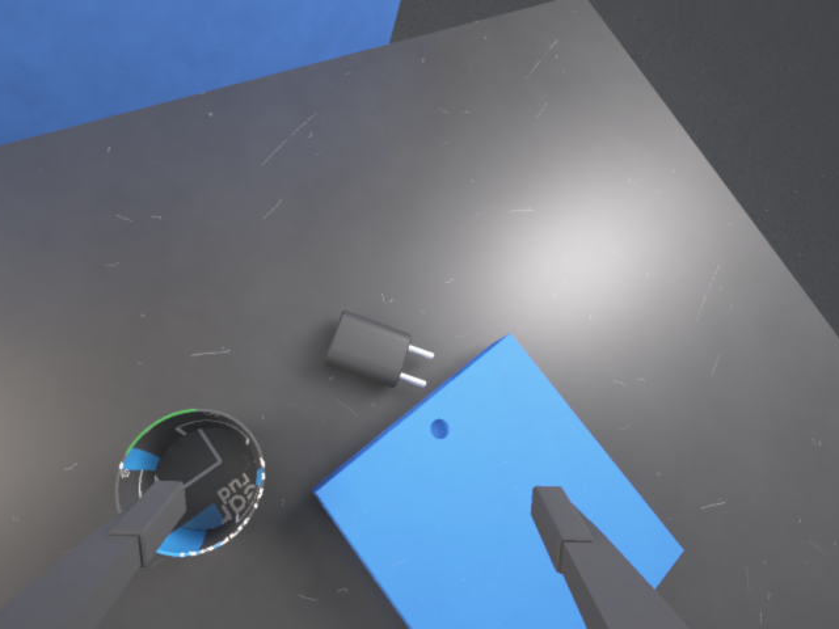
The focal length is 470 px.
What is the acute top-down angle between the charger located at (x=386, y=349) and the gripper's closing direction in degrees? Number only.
16
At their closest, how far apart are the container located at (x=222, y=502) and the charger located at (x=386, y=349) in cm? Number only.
6.0
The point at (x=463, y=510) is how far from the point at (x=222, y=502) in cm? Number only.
13.1
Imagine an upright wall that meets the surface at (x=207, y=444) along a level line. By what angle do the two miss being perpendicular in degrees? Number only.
0
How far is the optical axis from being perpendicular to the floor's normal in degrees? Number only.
66
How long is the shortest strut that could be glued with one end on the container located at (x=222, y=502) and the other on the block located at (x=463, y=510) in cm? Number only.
2.7
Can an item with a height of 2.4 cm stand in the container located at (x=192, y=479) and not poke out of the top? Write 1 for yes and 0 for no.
1
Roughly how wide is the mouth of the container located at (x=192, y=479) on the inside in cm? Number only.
6.1
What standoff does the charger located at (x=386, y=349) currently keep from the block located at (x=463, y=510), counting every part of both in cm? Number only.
0.6
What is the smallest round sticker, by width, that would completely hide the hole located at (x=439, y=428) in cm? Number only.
1.1
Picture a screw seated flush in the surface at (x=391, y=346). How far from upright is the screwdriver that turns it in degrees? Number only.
0
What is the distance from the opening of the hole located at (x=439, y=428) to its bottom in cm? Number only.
0.5
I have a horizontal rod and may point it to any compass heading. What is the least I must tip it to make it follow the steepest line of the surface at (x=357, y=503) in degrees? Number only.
0
